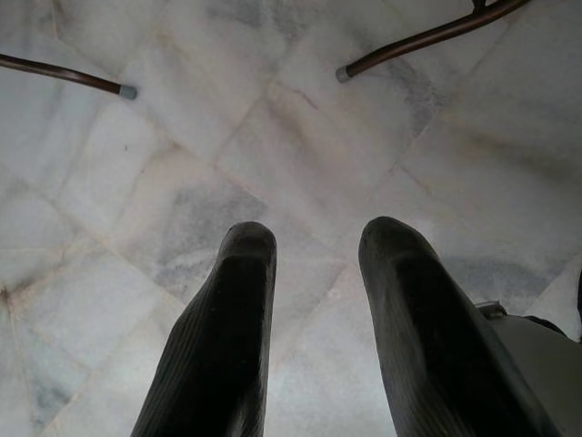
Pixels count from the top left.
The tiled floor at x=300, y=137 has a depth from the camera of 677 millimetres.
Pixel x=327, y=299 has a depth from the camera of 657 millimetres.
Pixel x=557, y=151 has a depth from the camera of 609 millimetres.
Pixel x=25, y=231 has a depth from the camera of 772 millimetres.
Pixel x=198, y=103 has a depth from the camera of 711 millimetres.
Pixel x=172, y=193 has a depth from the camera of 712 millimetres.
